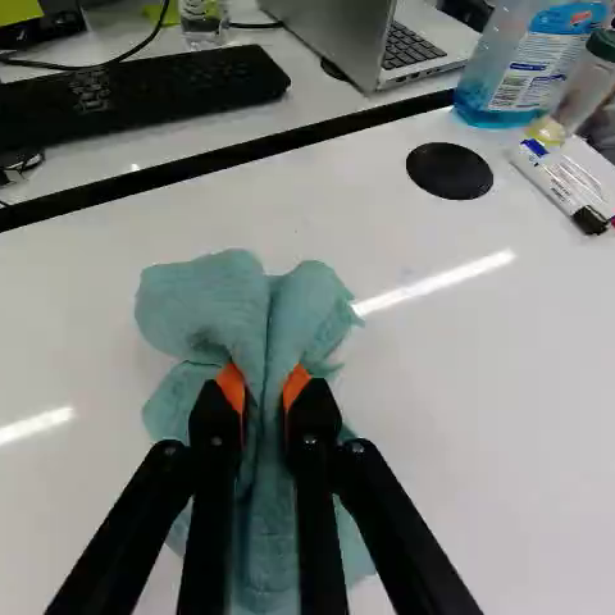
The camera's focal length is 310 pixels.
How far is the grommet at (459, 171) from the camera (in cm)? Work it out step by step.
Real size ≈ 9.1 cm
Opposite edges: (408, 171), (492, 171)
Size in the image = 492 - 408 = 84 px
Depth = focal length * real size / size in the image = 310 * 9.1 / 84 = 33.6 cm
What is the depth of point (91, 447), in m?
0.206
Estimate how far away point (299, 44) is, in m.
0.436
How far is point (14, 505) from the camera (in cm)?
19.1
